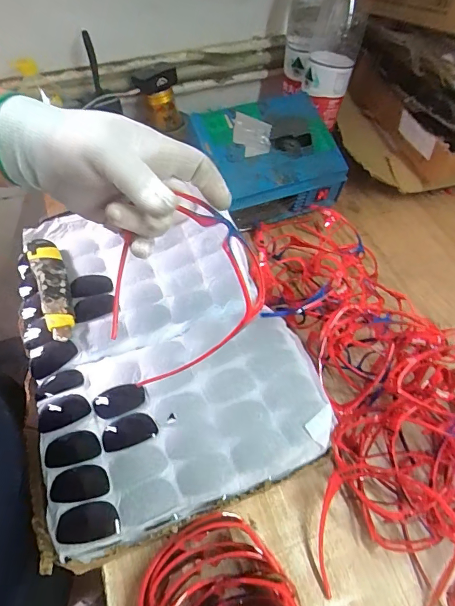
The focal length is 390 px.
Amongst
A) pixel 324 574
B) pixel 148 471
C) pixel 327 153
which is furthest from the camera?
pixel 327 153

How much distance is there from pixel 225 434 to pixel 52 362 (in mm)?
242

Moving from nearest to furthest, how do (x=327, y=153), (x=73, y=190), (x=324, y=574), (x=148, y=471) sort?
(x=73, y=190) → (x=148, y=471) → (x=324, y=574) → (x=327, y=153)

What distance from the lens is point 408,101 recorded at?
0.697 metres

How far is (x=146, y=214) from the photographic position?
0.869ft

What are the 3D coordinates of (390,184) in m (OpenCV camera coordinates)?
(0.306, -0.221, 0.733)

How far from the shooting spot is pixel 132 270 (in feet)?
1.693

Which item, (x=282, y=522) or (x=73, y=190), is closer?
(x=73, y=190)

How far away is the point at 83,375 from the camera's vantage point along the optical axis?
0.447 m

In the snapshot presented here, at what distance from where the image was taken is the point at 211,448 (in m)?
0.395

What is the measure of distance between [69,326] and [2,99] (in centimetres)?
25.8

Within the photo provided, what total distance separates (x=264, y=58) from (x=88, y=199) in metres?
0.753

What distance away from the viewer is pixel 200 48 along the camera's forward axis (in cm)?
76.7

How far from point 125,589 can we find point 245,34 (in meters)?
0.940

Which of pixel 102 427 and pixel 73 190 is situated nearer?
pixel 73 190

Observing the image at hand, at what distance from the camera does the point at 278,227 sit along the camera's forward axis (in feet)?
2.363

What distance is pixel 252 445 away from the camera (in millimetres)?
393

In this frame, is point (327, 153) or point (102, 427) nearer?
point (102, 427)

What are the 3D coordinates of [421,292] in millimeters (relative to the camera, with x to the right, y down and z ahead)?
(323, -17, 653)

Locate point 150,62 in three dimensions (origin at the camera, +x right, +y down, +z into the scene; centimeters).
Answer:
(-14.8, -46.2, 75.5)

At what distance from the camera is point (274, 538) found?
44.0cm

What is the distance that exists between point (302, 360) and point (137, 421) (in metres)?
0.197

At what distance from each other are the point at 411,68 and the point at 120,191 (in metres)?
0.691
